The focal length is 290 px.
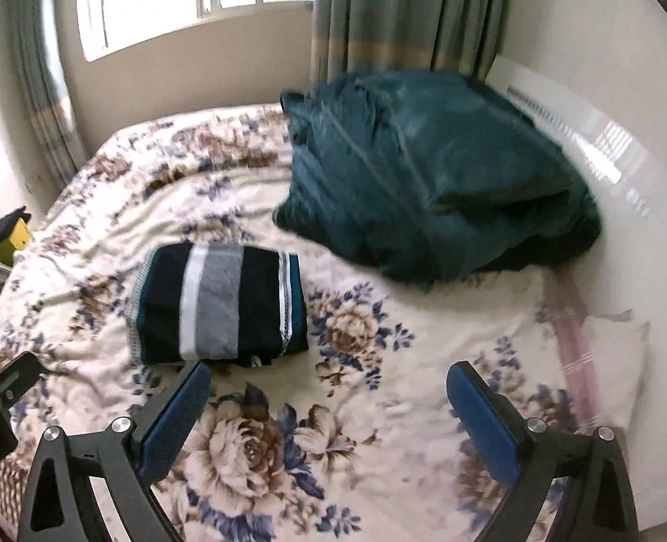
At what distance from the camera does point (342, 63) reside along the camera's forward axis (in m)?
1.042

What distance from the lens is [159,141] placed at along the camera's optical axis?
2.812ft

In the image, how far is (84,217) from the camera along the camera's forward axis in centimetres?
59.5

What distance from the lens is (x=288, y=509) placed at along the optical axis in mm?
281

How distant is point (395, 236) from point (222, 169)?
517mm

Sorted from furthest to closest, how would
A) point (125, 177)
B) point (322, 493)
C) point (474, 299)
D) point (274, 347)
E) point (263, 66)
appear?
point (263, 66)
point (125, 177)
point (474, 299)
point (274, 347)
point (322, 493)

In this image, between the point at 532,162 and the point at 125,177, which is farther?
the point at 125,177

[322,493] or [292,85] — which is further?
[292,85]

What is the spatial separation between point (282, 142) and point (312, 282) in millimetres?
513

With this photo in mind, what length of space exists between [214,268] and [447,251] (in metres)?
0.396

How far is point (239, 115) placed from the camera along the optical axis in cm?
96.5

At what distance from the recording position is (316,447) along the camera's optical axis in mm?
346

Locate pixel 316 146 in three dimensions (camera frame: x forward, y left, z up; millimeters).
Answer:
(666, 41, 307)

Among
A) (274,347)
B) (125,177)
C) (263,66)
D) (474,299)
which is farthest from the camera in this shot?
(263,66)

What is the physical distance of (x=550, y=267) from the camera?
565 millimetres

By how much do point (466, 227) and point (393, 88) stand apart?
488mm

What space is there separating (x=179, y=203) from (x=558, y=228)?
2.900ft

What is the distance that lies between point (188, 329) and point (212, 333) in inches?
1.59

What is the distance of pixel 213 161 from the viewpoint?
2.421 feet

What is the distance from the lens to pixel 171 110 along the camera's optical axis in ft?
3.949

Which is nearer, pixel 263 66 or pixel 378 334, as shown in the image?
pixel 378 334

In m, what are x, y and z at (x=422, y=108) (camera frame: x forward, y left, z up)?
(0.562, -0.204, 0.372)

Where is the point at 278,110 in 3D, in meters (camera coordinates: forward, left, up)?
(0.980, 0.209, 0.621)
